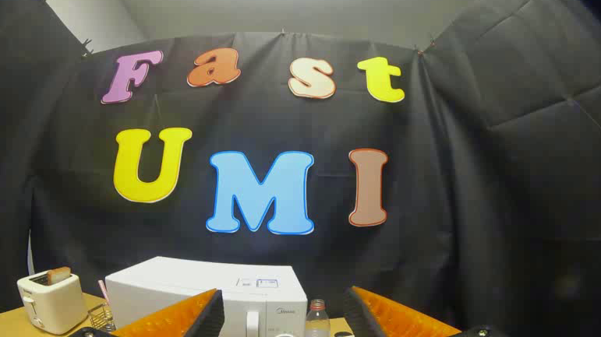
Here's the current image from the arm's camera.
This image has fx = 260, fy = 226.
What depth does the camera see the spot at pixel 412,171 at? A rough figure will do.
849 millimetres.
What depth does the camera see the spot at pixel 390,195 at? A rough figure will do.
837 millimetres.
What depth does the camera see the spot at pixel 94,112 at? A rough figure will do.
829 millimetres.
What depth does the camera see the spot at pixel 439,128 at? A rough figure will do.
882 millimetres.
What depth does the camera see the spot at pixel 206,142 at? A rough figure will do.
853 millimetres.
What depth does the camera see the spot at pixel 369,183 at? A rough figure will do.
842 millimetres.
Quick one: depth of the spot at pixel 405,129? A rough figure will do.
912 millimetres.
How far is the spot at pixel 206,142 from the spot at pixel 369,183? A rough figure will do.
585 millimetres.
